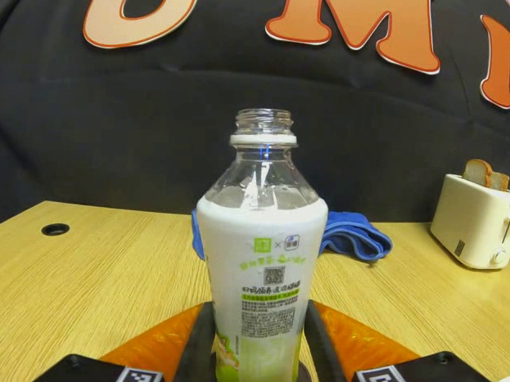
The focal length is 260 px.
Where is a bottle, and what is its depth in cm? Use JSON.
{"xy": [259, 209], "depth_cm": 9.2}
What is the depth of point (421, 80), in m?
0.411
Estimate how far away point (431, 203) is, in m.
0.526
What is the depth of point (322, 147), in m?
0.463
